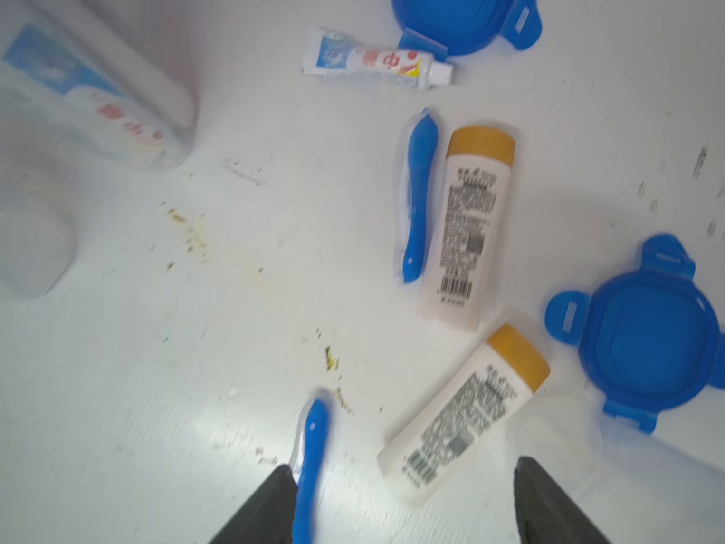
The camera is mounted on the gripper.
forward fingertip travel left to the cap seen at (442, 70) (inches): 7.4
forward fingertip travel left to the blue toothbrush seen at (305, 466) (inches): 3.1
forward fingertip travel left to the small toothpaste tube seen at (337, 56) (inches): 8.1
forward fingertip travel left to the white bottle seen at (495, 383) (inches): 3.5
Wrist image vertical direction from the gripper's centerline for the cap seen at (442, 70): up
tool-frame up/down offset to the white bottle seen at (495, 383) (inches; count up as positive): -1.6
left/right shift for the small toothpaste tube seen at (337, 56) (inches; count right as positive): -1.4
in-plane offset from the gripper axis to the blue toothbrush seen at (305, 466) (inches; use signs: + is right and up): -2.2, -4.0
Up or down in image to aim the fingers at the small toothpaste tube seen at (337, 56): up
